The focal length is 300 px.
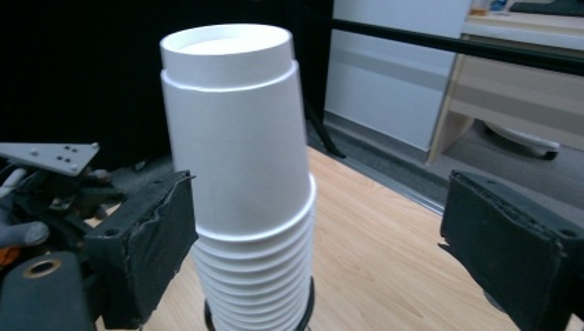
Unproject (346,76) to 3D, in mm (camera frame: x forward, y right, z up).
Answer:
(1710, 313, 506)

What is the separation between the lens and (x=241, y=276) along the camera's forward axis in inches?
6.94

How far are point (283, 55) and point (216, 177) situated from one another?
0.211ft

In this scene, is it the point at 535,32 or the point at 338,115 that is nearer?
the point at 535,32

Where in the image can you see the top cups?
[236, 171]

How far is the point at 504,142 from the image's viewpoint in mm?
1737

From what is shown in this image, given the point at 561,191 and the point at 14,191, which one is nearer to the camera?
the point at 14,191

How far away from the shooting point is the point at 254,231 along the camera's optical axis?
16.0 centimetres

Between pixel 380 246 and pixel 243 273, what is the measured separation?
0.335 m

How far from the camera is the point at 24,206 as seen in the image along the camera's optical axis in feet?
0.942

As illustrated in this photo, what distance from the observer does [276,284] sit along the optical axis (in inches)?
7.40

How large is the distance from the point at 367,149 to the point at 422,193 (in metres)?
0.429

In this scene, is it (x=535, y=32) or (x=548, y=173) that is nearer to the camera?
(x=535, y=32)

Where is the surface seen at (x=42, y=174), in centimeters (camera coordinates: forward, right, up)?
(28.7, -24.1, -0.9)

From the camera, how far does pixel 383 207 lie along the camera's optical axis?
1.733 feet

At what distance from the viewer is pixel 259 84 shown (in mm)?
129

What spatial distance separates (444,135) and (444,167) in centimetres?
16.5

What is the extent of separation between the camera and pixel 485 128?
1868 mm
